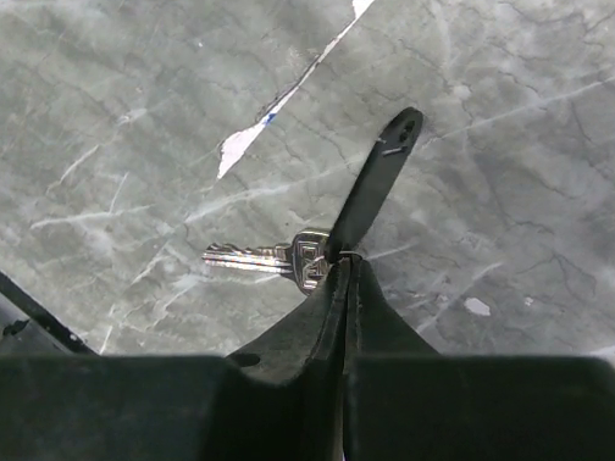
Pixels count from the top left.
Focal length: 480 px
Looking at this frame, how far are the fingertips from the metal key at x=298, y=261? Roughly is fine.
2 cm
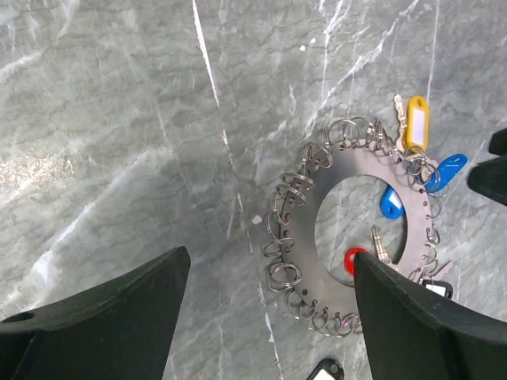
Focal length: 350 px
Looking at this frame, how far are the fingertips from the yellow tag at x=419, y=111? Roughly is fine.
21 cm
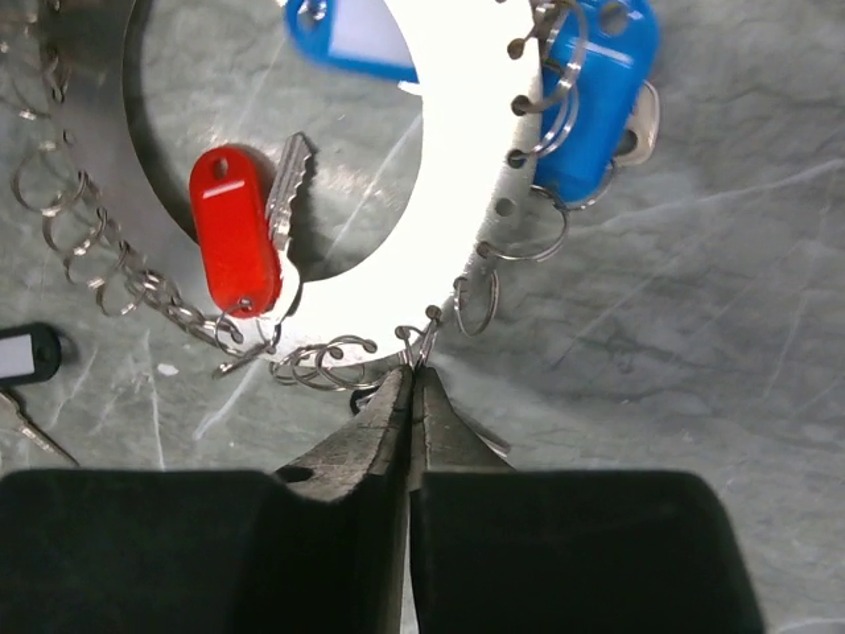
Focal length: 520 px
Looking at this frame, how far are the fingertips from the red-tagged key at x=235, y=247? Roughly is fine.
6 cm
